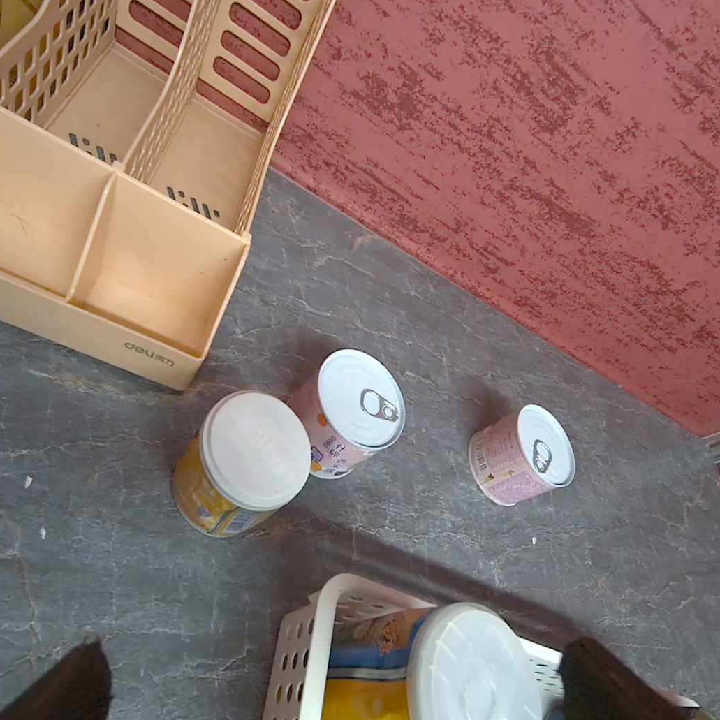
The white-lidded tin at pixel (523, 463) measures 9.7 centimetres across.
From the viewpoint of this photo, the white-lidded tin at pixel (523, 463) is 41.5 centimetres away.
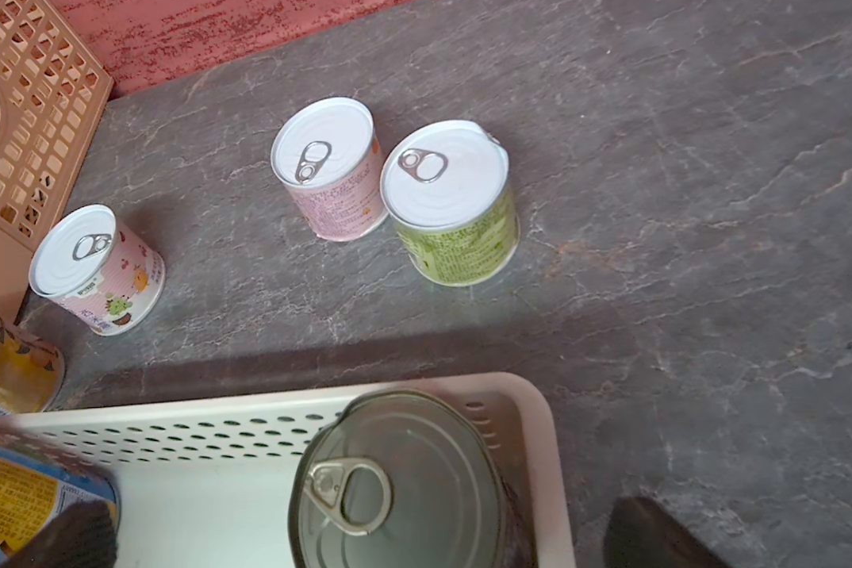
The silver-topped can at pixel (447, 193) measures 6.8 centimetres across.
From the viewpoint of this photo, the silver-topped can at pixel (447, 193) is 30.5 centimetres away.
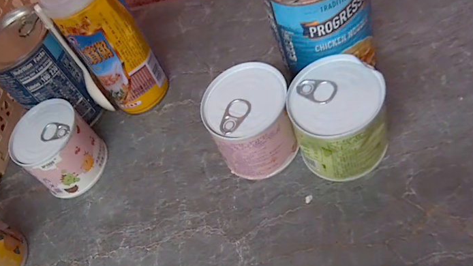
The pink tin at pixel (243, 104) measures 6.6 centimetres across.
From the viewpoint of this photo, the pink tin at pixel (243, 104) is 38.4 centimetres away.
